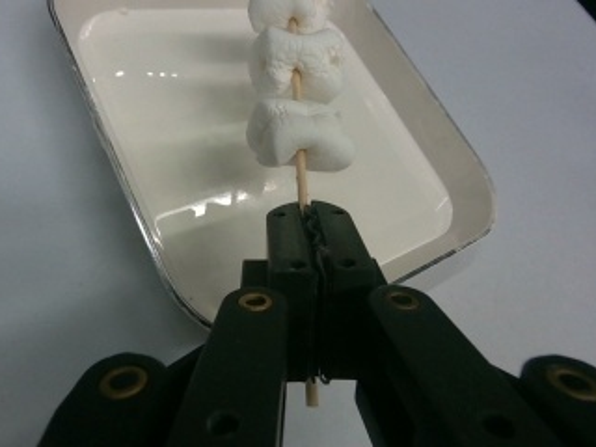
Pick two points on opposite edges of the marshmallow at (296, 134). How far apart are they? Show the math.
Physical span ≈ 2.9 cm
Edge pixels: (248, 130), (347, 139)
Span in the image = √((347 − 248)² + (139 − 130)²) = 99 px
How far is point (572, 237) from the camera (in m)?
0.218
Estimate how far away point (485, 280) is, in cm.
17.9
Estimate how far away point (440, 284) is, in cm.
16.7
